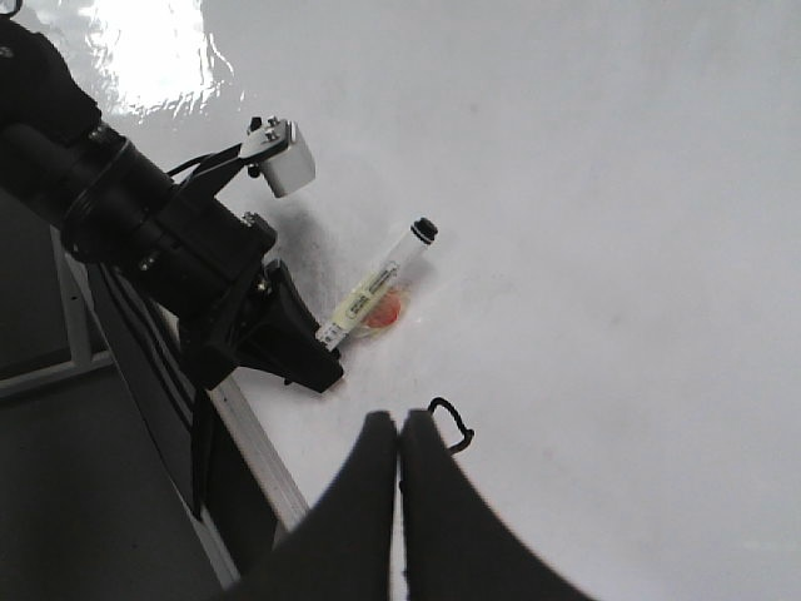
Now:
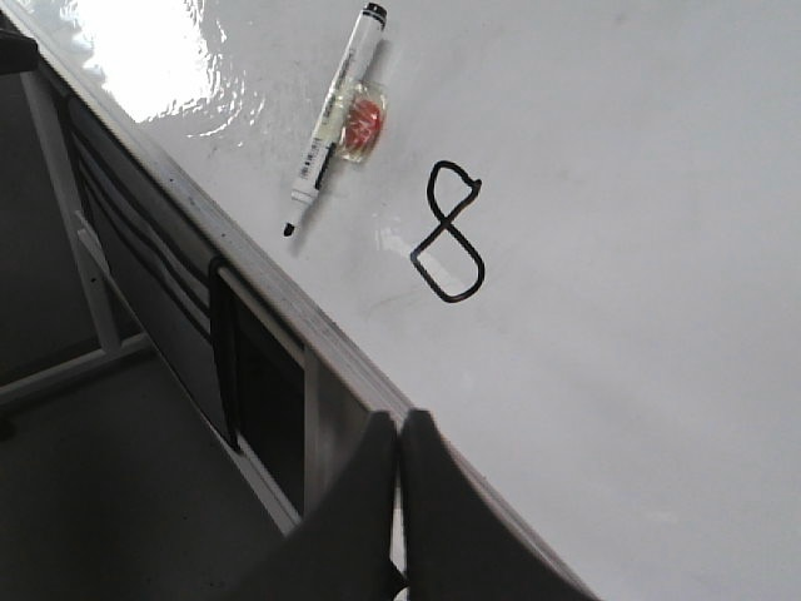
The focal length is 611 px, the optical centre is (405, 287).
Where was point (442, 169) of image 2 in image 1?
[440, 406]
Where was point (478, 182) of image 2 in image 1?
[471, 432]
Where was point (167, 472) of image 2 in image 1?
[122, 494]
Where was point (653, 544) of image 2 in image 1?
out of view
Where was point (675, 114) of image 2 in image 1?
[652, 434]
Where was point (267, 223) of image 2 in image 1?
[268, 399]
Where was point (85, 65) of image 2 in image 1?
hidden
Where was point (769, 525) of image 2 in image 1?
out of view
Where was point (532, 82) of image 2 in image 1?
[531, 351]
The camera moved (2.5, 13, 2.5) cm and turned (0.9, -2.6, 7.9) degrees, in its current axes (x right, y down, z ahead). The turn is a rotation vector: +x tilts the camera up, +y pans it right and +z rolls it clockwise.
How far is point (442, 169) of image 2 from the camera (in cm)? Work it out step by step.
Same point in image 1: (440, 406)
Lens distortion: small
With the camera's turn undone = (440, 406) rotated by (-0.9, 2.6, -7.9) degrees = (485, 409)
Disparity in y = 409 − 169 = 240 px
Pixels from centre = 409 − 287 = 122 px
Depth = (focal length × move down − pixels from centre × move ahead) / disparity = (611 × 13 − 122 × 2.5) / 240 = (7943 − 305) / 240 = 7638 / 240 = 31.8 cm
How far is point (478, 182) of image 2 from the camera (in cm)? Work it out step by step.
Same point in image 1: (471, 432)
Lens distortion: small
With the camera's turn undone = (471, 432) rotated by (-0.9, 2.6, -7.9) degrees = (520, 431)
Disparity in y = 431 − 182 = 249 px
Pixels from centre = 431 − 287 = 144 px
Depth = (focal length × move down − pixels from centre × move ahead) / disparity = (611 × 13 − 144 × 2.5) / 249 = (7943 − 360) / 249 = 7583 / 249 = 30.5 cm
